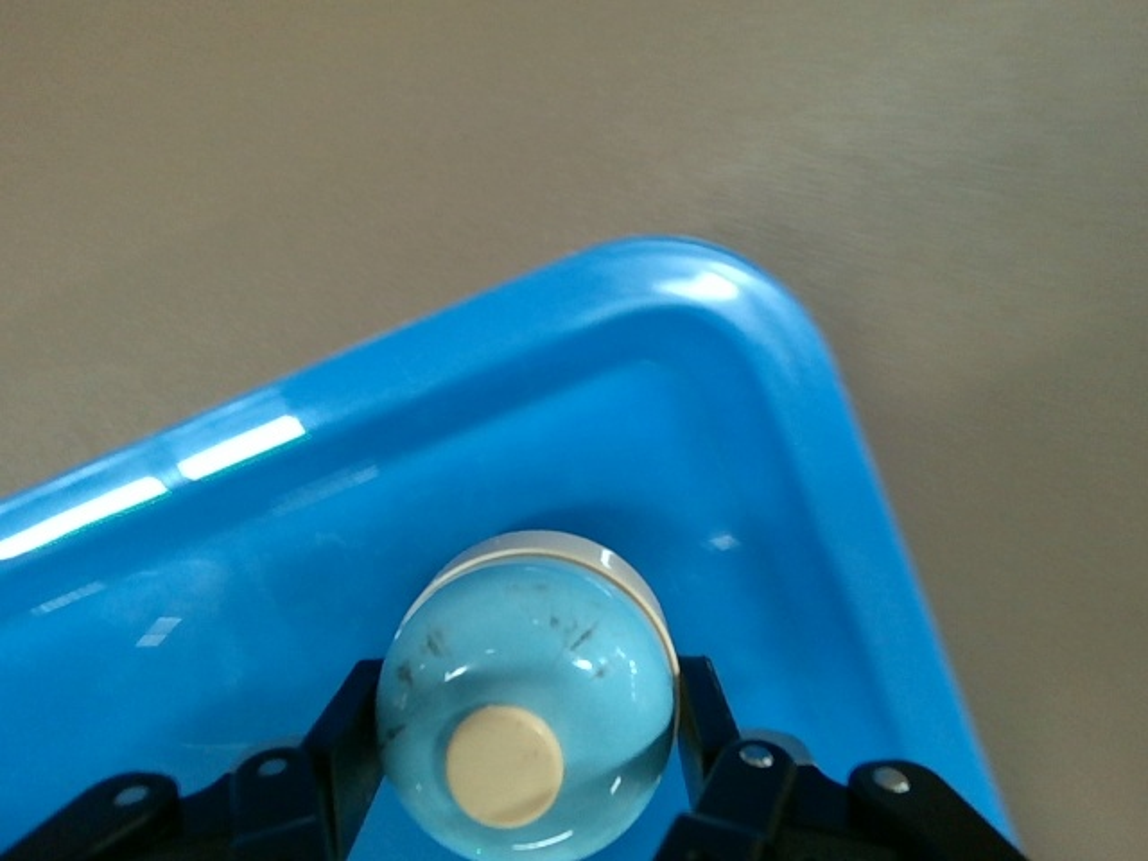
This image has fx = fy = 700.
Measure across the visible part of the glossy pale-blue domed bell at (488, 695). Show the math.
Physical span ≈ 5.6 cm
Opposite edges: (377, 695), (678, 695)
Span in the image = 678 - 377 = 301 px
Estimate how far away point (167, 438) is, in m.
0.139
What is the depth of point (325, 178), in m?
0.164
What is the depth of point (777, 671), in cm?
16.7
